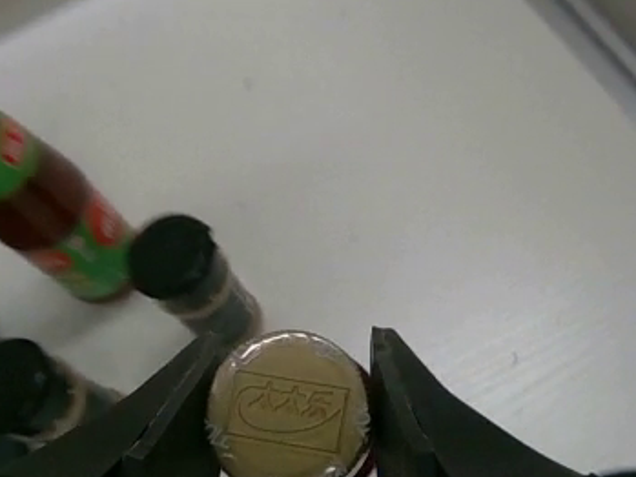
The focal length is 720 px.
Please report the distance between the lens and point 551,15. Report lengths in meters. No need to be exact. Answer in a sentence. The camera sees point 551,15 at a depth of 0.46 metres.
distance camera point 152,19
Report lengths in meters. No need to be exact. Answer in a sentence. The distance between the lens and point 152,19 is 0.50 metres.
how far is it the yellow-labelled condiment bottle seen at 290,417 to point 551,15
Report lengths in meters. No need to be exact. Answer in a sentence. The vector from the yellow-labelled condiment bottle seen at 290,417 to point 551,15 has a length of 0.42 metres.
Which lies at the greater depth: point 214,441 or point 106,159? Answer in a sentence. When point 214,441 and point 106,159 are compared by camera distance, the farther is point 106,159.
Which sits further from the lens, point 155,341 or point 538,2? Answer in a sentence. Comparing point 155,341 and point 538,2, the more distant object is point 538,2.
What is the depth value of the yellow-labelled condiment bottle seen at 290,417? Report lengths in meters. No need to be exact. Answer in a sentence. Relative to the camera, the yellow-labelled condiment bottle seen at 290,417 sits at a depth of 0.11 metres.
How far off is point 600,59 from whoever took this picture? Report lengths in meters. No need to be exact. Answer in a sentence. The estimated depth of point 600,59 from the camera is 0.45 metres.
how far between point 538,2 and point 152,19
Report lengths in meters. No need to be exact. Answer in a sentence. A string stretched from point 538,2 to point 152,19 would measure 0.26 metres.
